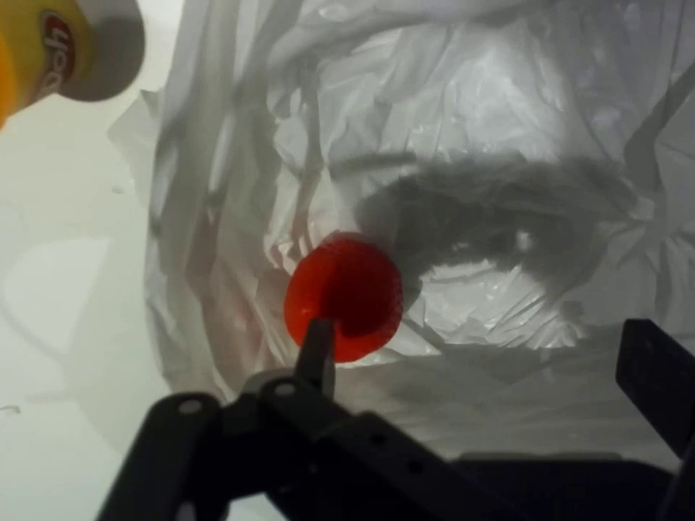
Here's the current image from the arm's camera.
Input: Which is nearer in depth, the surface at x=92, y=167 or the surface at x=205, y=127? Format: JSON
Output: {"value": "surface at x=205, y=127"}
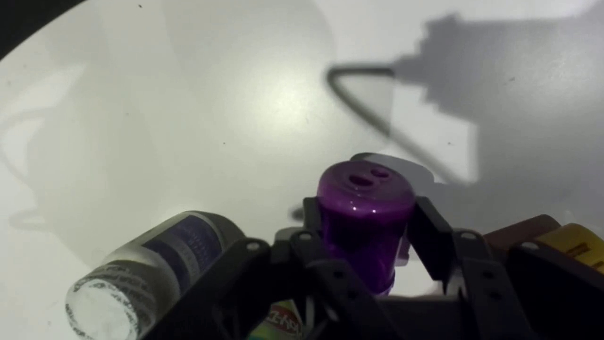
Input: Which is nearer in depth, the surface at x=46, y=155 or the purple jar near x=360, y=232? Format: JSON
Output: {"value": "purple jar near x=360, y=232"}
